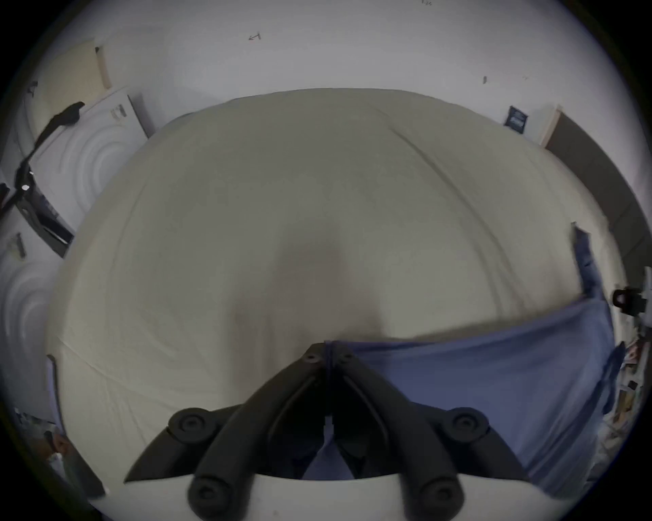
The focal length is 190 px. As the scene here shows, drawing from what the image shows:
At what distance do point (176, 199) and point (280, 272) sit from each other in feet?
0.624

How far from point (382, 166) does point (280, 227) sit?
155mm

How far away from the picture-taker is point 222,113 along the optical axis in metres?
0.385

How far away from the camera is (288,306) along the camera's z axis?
0.136 m

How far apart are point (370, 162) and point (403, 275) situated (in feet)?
0.519

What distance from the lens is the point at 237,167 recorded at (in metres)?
0.223

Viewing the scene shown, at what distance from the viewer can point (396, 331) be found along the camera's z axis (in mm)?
127

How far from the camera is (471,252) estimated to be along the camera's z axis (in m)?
0.160

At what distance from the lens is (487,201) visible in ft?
0.663

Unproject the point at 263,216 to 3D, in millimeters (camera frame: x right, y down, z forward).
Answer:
(-61, -43, 177)

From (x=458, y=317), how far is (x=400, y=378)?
0.223 feet

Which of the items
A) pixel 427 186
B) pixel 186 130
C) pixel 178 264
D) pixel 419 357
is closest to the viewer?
pixel 419 357

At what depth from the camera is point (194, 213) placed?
0.599 feet

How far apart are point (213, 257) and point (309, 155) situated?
176 mm

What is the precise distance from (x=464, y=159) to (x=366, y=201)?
24.9cm

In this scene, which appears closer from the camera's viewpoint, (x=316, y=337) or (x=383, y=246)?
(x=316, y=337)

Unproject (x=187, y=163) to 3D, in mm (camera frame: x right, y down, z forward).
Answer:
(-232, -165, 243)

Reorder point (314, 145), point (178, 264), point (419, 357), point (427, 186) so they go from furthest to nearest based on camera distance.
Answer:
point (314, 145) → point (427, 186) → point (178, 264) → point (419, 357)

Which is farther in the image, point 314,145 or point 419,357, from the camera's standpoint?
point 314,145

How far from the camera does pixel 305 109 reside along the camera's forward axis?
34.8 centimetres

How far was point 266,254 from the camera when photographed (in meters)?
0.157

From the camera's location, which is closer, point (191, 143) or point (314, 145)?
point (314, 145)

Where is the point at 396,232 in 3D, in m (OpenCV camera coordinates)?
(0.064, -0.027, 0.169)
